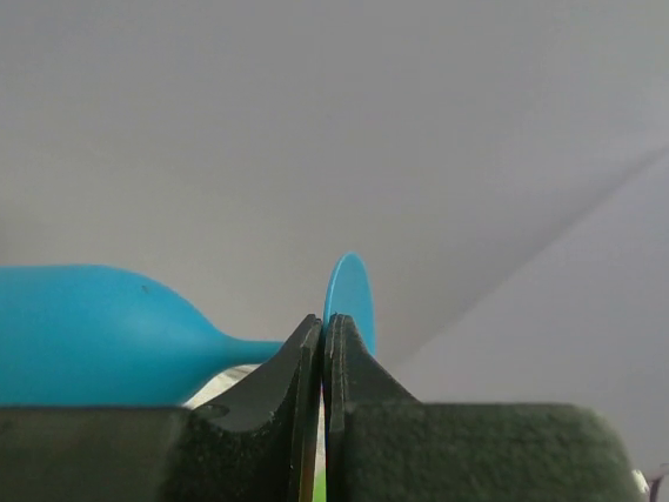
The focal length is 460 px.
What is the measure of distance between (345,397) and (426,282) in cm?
89.7

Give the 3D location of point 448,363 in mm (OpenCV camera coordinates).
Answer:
(272, 269, 1080)

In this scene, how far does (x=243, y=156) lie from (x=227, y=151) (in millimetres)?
24

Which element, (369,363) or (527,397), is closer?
(369,363)

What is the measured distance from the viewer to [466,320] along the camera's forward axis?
1.087 meters

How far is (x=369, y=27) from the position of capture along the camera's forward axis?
22.33 inches

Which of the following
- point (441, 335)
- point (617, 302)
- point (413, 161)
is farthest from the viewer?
point (441, 335)

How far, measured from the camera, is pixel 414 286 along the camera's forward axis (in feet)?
3.111

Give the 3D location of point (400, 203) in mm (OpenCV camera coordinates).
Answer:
(113, -80, 788)

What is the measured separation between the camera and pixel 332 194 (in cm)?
73.1

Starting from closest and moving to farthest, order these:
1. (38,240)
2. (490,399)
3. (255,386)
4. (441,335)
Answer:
(255,386) → (38,240) → (490,399) → (441,335)

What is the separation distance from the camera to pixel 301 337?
0.386 ft

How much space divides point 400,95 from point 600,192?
53.3 centimetres

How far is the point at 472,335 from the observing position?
1.067 metres

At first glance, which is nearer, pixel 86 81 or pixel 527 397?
pixel 86 81

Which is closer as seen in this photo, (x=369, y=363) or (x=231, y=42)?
(x=369, y=363)

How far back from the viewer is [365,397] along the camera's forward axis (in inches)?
3.14

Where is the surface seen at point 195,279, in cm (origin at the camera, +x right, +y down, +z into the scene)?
(-22.6, 4.6, 75.8)

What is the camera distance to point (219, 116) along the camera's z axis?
1.957 feet

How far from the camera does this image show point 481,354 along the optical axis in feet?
3.390

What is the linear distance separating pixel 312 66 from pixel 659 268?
74.4 cm

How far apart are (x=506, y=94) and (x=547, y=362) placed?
0.551m

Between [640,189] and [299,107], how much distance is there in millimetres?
734
